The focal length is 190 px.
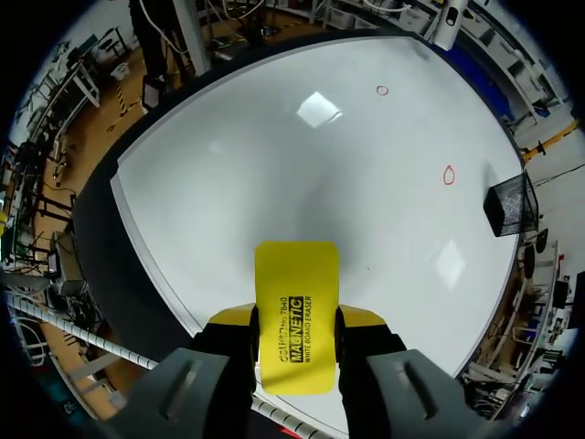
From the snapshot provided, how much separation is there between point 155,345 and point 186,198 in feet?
0.559

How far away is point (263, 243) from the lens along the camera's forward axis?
104 mm

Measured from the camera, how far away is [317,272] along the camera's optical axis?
100 millimetres

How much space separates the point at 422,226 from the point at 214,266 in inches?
8.80

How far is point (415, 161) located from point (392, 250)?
12.0cm

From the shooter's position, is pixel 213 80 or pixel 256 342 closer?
pixel 256 342

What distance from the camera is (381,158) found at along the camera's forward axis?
197 millimetres

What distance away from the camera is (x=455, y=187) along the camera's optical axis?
204 millimetres

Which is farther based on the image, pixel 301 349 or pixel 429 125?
pixel 429 125

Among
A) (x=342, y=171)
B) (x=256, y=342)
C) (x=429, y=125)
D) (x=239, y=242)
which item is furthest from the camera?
(x=429, y=125)

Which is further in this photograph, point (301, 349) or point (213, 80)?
point (213, 80)

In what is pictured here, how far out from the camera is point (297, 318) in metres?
0.093

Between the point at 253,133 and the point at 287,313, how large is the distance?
0.179 metres

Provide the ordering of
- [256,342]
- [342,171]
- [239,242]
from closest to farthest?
[256,342], [239,242], [342,171]

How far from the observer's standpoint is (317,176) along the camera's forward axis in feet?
0.608

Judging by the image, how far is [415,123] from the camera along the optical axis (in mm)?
215

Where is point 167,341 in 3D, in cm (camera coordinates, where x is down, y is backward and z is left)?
(12.6, -14.2, 13.8)

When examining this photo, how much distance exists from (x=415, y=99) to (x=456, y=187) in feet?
0.532

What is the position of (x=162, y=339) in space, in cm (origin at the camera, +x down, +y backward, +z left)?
(12.5, -14.2, 14.6)

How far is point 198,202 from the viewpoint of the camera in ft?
0.562

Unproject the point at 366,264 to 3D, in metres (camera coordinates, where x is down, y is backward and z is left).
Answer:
(0.039, -0.174, -0.066)

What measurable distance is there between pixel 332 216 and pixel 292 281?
96 mm

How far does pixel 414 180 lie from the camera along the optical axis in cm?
19.6
